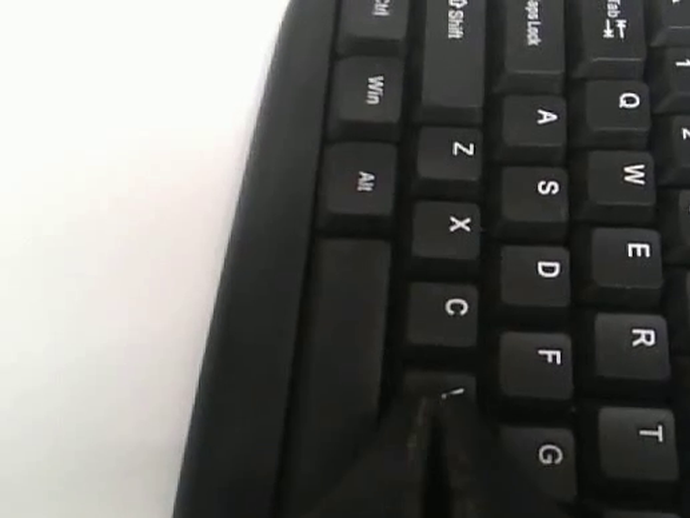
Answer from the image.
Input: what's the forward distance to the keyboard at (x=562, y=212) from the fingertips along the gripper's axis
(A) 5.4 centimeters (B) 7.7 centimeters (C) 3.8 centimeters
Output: (C)
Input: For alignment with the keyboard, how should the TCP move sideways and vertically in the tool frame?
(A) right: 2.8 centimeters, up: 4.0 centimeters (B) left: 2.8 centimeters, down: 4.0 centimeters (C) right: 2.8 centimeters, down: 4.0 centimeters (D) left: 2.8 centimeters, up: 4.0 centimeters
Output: (A)
